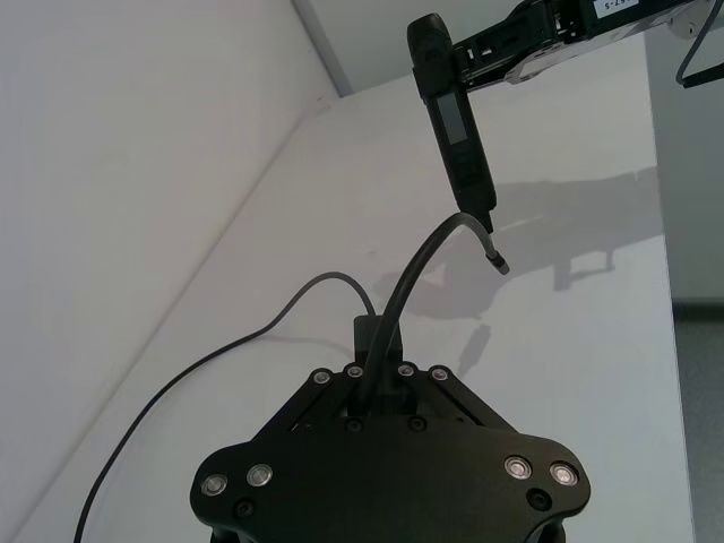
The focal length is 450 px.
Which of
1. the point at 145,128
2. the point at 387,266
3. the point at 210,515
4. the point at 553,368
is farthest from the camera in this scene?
the point at 145,128

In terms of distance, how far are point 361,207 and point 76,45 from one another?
36.5cm

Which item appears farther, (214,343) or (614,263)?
(214,343)

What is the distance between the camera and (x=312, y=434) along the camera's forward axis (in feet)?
0.36

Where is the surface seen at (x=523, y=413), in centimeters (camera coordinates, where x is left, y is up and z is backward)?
(-9.7, -8.4, -26.6)

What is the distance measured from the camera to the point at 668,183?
0.86 meters

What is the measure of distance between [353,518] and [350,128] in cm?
67.4

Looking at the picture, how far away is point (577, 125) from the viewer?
0.45 m

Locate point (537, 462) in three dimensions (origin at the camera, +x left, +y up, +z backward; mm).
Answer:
(-41, -43, -102)

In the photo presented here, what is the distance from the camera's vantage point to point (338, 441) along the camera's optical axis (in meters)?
0.11

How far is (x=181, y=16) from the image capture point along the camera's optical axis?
24.47 inches

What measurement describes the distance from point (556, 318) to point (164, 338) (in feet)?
1.31

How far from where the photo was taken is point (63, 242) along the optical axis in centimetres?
44.9

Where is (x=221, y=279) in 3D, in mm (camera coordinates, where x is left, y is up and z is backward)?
(169, -8, -538)

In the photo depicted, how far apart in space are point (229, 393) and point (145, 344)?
0.18m

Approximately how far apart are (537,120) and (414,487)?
0.48 m

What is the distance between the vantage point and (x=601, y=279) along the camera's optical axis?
0.31 meters

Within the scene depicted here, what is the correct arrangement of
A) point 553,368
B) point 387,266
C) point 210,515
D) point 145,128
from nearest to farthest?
1. point 210,515
2. point 553,368
3. point 387,266
4. point 145,128

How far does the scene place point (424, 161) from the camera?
53.0cm

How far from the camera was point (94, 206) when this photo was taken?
0.49m

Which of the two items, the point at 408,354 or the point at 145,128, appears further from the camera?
the point at 145,128

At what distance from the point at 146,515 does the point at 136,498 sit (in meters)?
0.02

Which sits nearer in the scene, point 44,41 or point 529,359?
point 529,359
